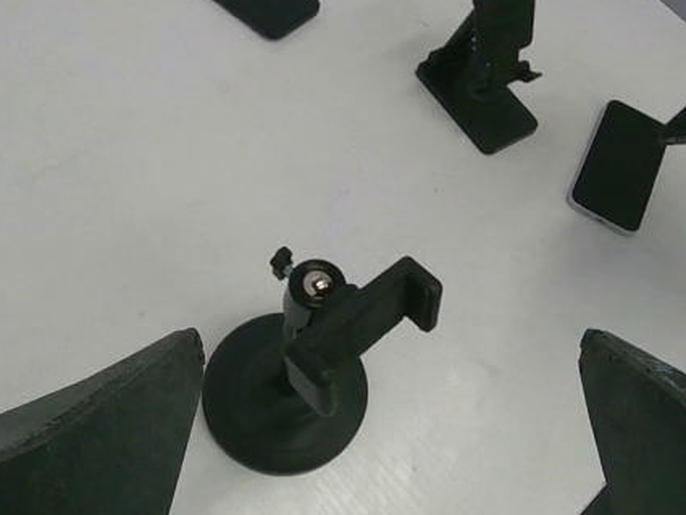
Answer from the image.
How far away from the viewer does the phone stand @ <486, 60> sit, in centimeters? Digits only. 52.8
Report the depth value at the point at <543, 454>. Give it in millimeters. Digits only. 447
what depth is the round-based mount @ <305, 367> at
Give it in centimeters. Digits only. 26.0
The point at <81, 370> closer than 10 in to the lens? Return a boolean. false
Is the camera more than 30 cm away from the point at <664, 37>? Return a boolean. true
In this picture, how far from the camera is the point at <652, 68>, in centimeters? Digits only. 66.2
